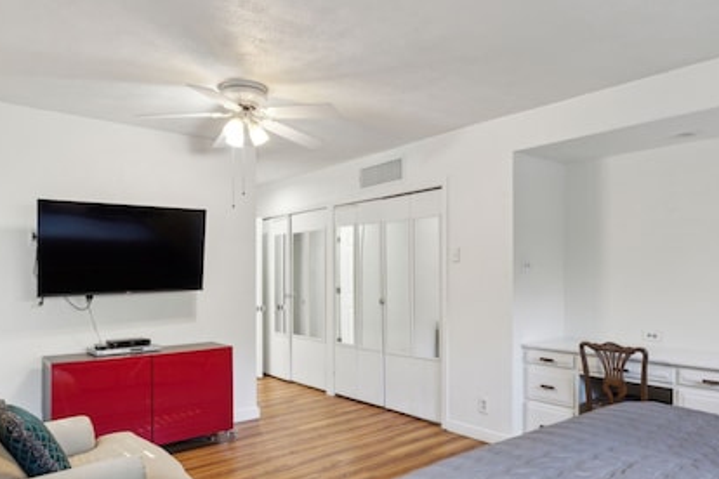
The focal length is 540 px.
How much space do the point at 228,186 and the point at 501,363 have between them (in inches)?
107

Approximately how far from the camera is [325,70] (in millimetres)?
3177

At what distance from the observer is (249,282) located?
476 centimetres

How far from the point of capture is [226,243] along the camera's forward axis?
4653mm

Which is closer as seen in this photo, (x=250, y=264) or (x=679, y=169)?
(x=679, y=169)

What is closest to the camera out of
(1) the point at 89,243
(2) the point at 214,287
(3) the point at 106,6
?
(3) the point at 106,6

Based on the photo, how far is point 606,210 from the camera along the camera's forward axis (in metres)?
4.23

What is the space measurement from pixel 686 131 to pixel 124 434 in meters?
3.87

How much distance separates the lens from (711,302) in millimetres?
3634

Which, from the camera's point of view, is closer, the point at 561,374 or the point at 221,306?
the point at 561,374

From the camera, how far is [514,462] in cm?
173

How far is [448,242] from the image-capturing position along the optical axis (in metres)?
4.50

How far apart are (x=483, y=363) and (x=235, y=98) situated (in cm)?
267

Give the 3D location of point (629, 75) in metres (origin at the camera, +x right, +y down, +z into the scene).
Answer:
(1.61, -0.97, 3.27)

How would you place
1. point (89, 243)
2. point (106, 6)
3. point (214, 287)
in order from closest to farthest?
point (106, 6) < point (89, 243) < point (214, 287)

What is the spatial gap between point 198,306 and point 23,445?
251 cm

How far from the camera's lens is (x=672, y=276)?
3.83 m

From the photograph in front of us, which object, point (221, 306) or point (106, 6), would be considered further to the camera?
point (221, 306)

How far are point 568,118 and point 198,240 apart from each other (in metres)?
2.86

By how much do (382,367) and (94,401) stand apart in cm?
260

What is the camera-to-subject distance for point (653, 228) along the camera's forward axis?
396cm

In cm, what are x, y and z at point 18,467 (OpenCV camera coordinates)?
(-126, 85, 192)

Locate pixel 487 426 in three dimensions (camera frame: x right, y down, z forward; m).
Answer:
(1.01, 1.48, 4.12)
